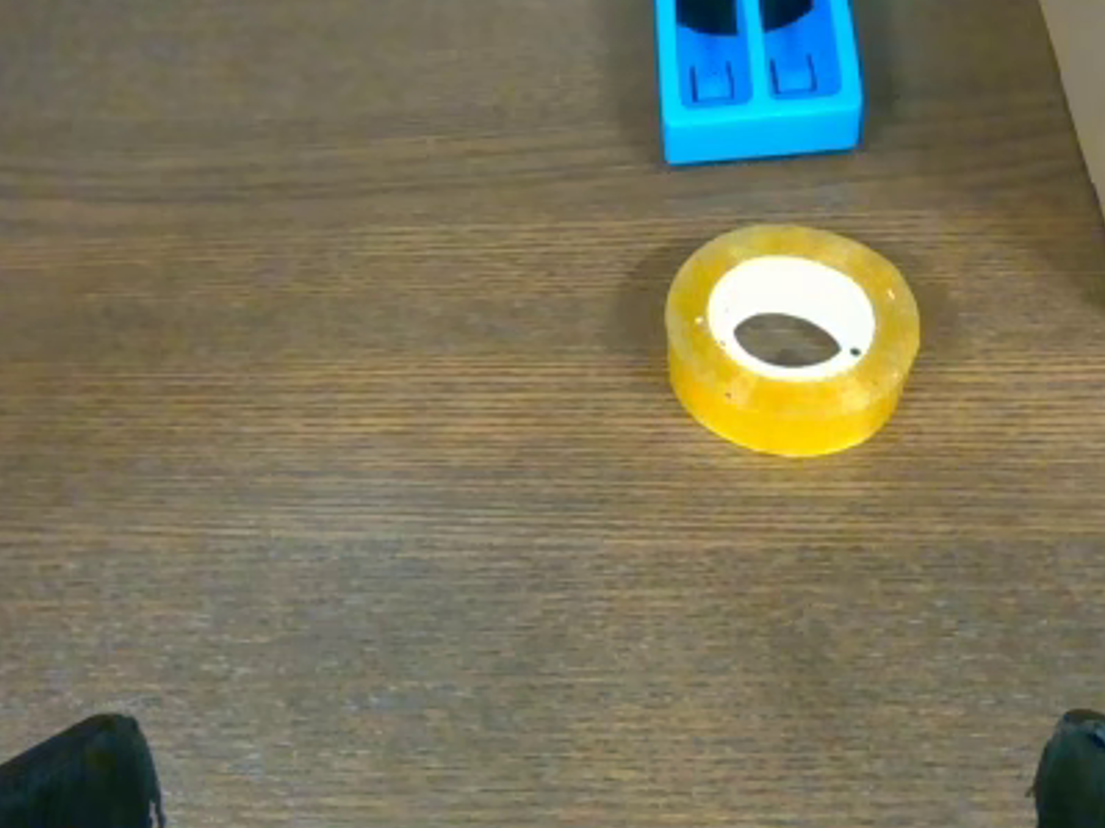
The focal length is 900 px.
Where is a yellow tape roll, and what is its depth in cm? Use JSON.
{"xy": [798, 272], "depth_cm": 21.2}
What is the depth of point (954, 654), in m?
0.183
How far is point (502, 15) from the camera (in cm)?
29.3
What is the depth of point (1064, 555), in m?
0.190
